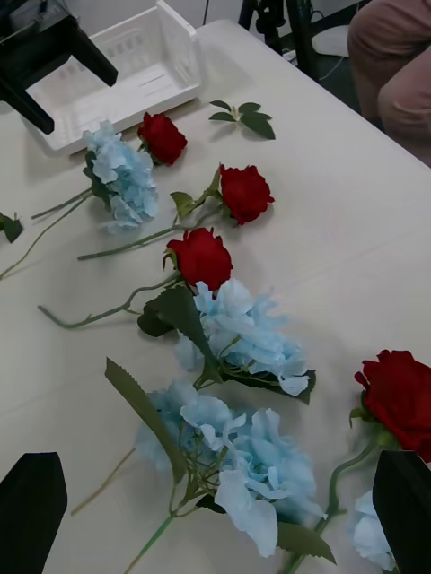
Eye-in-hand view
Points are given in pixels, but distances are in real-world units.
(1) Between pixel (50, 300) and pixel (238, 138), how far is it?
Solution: 42.2cm
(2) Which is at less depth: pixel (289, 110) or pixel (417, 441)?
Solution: Pixel (417, 441)
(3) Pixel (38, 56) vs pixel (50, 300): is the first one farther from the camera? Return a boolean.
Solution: False
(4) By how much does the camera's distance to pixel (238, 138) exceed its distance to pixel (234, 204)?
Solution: 15.1cm
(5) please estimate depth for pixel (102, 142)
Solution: 48.0cm
